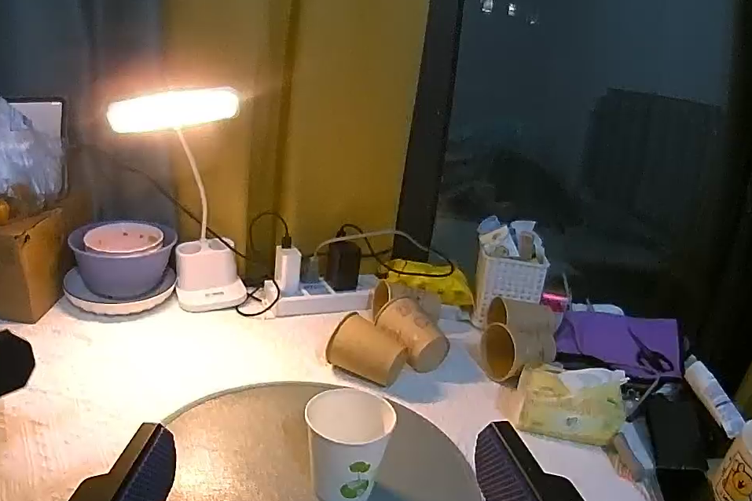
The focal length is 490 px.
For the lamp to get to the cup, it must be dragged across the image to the right.
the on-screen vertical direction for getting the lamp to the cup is down
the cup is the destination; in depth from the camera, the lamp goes closer
